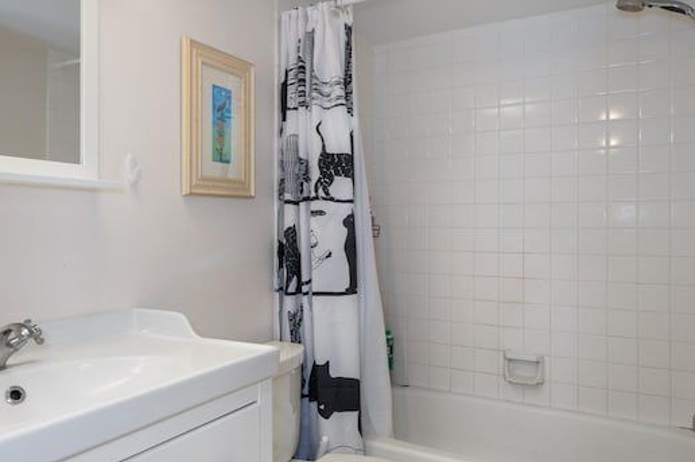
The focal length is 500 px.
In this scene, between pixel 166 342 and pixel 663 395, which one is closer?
pixel 166 342

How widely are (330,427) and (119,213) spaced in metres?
1.08

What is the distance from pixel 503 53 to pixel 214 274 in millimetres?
1756

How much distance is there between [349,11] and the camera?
1.98 metres

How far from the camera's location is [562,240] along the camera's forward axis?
233 centimetres

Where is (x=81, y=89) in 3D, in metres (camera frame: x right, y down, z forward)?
(-0.68, -0.36, 1.25)

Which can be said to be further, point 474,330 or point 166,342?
point 474,330

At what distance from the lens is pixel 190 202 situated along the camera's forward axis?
1610 millimetres

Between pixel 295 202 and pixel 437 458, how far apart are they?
1.05 meters

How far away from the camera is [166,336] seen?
1.31 m

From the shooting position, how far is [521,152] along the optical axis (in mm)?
2413

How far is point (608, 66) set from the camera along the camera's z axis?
226cm

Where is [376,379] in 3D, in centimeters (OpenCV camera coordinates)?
(12, 60, 203)

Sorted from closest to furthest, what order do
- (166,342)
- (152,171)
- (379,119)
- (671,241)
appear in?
1. (166,342)
2. (152,171)
3. (671,241)
4. (379,119)

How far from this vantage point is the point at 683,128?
2134 mm

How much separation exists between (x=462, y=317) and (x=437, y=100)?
1.13 m

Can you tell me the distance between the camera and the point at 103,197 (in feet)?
4.33

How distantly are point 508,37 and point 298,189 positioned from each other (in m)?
1.35

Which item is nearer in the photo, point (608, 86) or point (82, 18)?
point (82, 18)

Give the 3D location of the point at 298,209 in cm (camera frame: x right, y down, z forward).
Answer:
(-19, -8, 192)

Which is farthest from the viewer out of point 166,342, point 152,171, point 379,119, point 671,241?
point 379,119

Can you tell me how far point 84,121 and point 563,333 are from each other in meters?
2.12

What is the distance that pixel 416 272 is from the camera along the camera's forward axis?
266cm
